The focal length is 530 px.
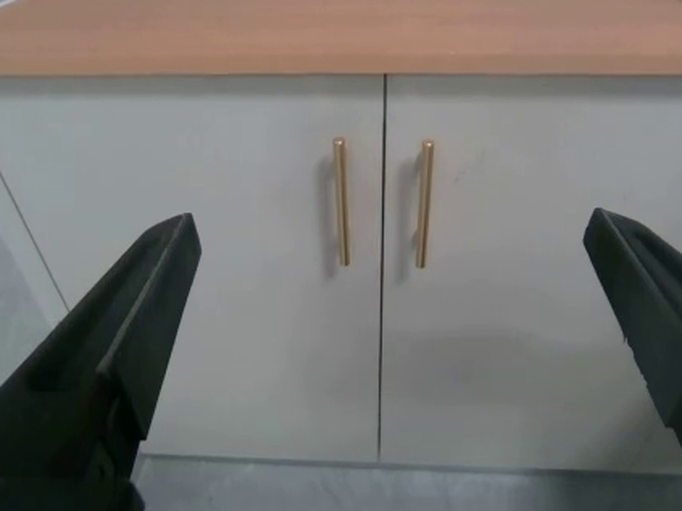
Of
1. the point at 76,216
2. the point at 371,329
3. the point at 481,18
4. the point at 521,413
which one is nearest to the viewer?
the point at 481,18

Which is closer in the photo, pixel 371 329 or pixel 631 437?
pixel 371 329

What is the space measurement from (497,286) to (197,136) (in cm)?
36.5

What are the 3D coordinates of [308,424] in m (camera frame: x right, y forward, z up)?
(-0.048, 0.811, -0.261)

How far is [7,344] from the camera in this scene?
2.039 feet

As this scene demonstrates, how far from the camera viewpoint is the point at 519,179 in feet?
1.666

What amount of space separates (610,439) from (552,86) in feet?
1.981

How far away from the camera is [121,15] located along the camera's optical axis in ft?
1.818

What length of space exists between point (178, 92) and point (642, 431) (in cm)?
79.1

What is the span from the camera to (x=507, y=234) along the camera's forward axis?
0.553 metres

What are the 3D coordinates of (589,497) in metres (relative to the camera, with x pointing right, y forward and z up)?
(0.446, 0.918, -0.434)

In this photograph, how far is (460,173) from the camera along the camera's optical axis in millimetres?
508

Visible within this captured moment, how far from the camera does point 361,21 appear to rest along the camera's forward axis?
514 millimetres

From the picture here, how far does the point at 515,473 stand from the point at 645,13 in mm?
786

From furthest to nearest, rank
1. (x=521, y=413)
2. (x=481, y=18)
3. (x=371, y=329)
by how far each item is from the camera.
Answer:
1. (x=521, y=413)
2. (x=371, y=329)
3. (x=481, y=18)

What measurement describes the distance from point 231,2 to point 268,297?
344 mm

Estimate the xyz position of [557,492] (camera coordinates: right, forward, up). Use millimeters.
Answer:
(392, 930, -429)

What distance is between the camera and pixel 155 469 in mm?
1002

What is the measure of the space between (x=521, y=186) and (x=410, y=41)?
0.178m

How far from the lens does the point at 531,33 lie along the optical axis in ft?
1.547

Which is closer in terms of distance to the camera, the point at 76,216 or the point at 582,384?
the point at 76,216

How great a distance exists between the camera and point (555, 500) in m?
0.918

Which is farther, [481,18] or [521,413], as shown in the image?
[521,413]
